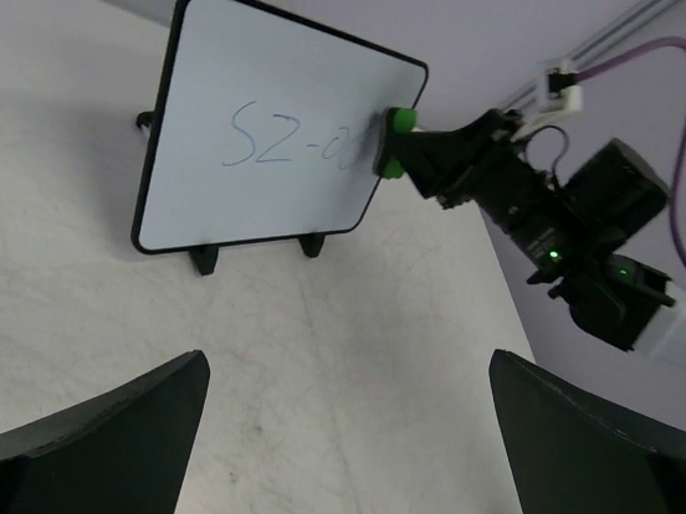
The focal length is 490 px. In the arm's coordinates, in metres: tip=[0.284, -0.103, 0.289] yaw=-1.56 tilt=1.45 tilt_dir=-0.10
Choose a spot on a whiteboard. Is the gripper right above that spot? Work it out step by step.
Whiteboard: pixel (272, 99)
Where the gripper would land: (82, 483)
Offset right in the picture ~ 0.033 m
Offset up in the picture ~ 0.285 m
Picture right, in the arm's axes = (cos(yaw), sin(yaw)) = (cos(-1.56), sin(-1.56)) = (0.011, -1.000)
Picture up, in the arm's axes = (-sin(yaw), cos(yaw)) = (1.000, 0.011)
Move = offset right * picture right + offset up * picture up = 0.033 * (0.011, -1.000) + 0.285 * (1.000, 0.011) = (0.285, -0.030) m
Goal = tip + move = (0.284, -0.103) + (0.285, -0.030) = (0.569, -0.133) m
Length of the move = sqrt(0.285**2 + (-0.030)**2) = 0.287 m
Lined up (within 0.02 m)? 0.287 >= 0.02, so no
